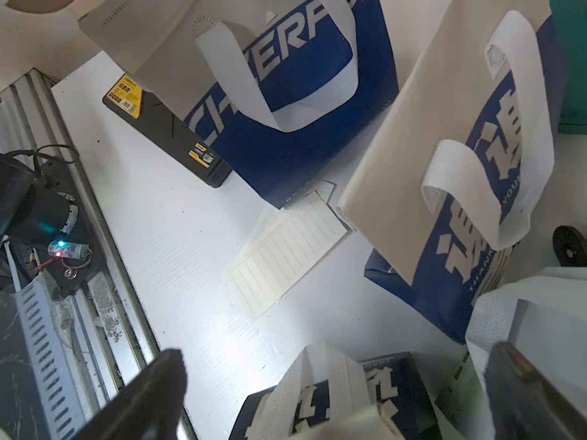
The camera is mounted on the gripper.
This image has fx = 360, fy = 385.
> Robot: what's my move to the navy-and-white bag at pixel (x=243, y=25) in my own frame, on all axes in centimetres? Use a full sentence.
The end effector reaches the navy-and-white bag at pixel (x=243, y=25) with its fingertips after moving 6.6 cm to the left, 5.8 cm up and 22.0 cm forward.
